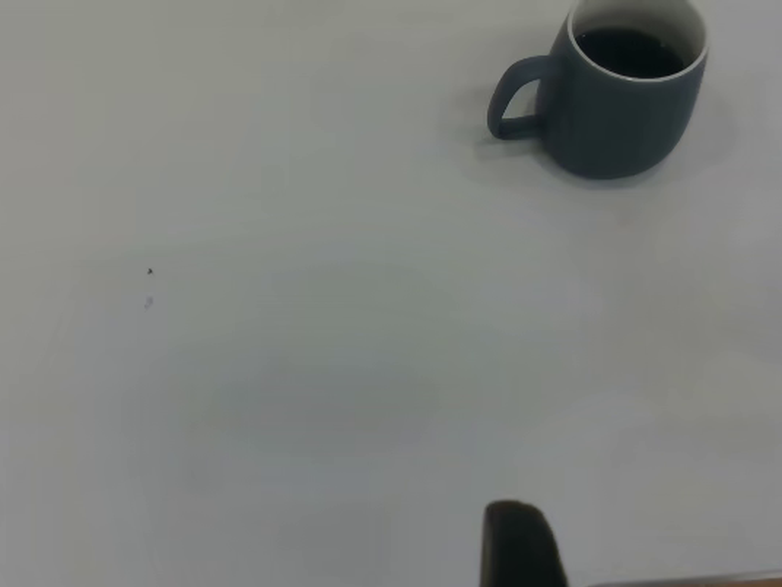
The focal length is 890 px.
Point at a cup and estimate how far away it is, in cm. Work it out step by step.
Location: (598, 83)
Edges: (551, 50), (691, 114)
Span in pixels = √((691 - 551)² + (114 - 50)²) = 154 px
True span ≈ 9.2 cm
Distance = focal length · true span / span in pixels = 890 · 9.2 / 154 = 53.2 cm
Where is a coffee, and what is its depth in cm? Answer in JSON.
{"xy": [628, 51], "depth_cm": 55.4}
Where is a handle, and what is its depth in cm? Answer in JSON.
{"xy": [524, 72], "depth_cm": 53.7}
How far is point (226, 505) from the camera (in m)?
0.486
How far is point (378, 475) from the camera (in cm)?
49.2
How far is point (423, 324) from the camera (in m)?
0.533
